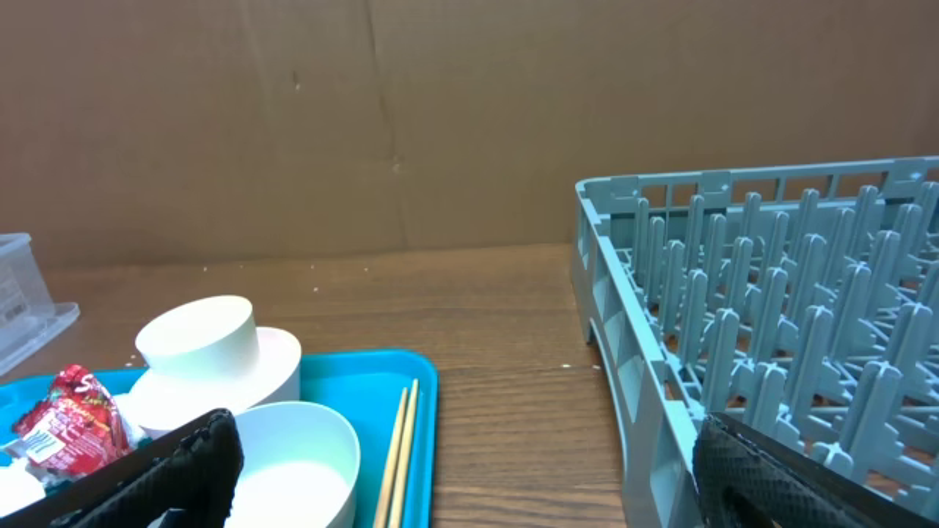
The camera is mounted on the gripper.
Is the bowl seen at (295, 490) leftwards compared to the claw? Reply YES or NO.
YES
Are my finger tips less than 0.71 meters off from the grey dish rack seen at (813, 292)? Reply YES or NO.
YES
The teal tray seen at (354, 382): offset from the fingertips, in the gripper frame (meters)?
0.096 left, 0.188 down and 0.251 forward
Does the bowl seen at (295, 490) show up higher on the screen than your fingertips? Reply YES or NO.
NO
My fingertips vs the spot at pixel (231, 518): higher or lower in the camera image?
higher
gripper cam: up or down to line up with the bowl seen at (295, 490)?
down
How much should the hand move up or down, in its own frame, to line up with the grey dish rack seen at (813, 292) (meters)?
0.114 down
